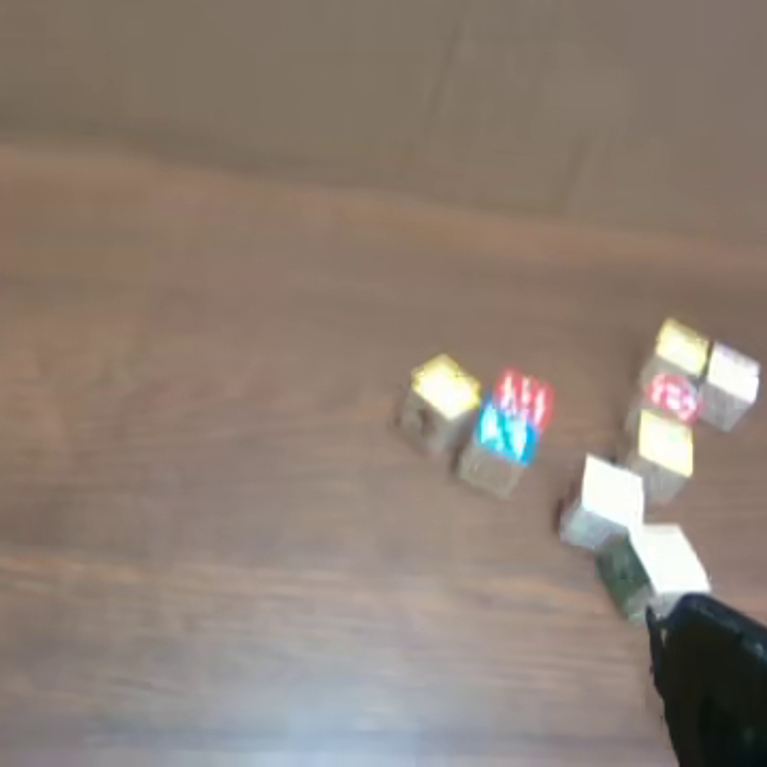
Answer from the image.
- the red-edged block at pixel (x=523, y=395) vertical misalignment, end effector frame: 10.5 centimeters down
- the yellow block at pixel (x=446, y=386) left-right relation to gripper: right
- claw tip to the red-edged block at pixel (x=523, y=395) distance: 32.4 centimeters
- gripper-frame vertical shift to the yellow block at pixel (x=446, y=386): 9.9 centimeters down
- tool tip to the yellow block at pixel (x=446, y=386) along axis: 27.7 centimeters
